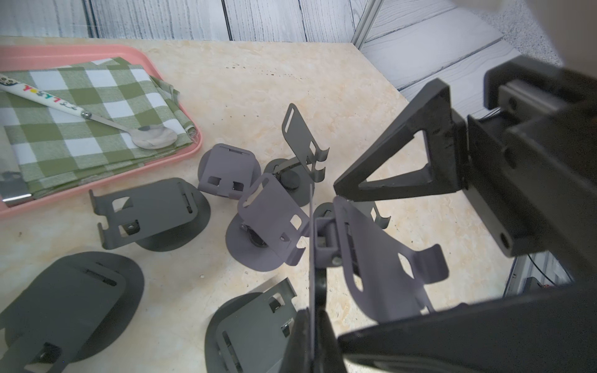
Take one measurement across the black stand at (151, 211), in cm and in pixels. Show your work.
Real span ≈ 6.8 cm
Opposite edges: (147, 184), (157, 251)
Span in pixels = √((157 − 147)² + (251 − 184)²) = 68 px
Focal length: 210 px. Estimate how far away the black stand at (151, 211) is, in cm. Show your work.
Distance = focal length × real span ÷ span in pixels = 210 × 6.8 ÷ 68 = 21.0 cm
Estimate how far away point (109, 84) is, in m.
0.272
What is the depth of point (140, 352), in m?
0.177
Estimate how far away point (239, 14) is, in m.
0.451
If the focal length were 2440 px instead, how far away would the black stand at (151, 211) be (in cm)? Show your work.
Distance = focal length × real span ÷ span in pixels = 2440 × 6.8 ÷ 68 = 244.0 cm
